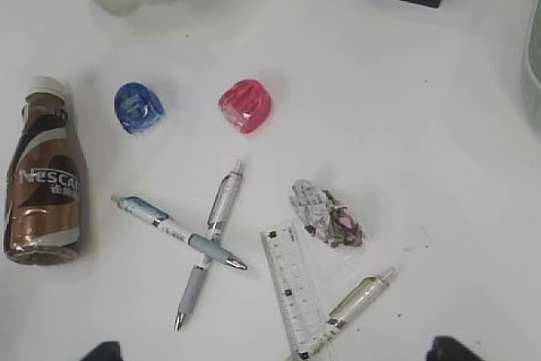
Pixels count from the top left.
If the camera turned toward the coffee and badly overshot, from which edge of the view would the coffee leave, left or right?

right

Swinging the camera right or left: which one points it more at the coffee?

left

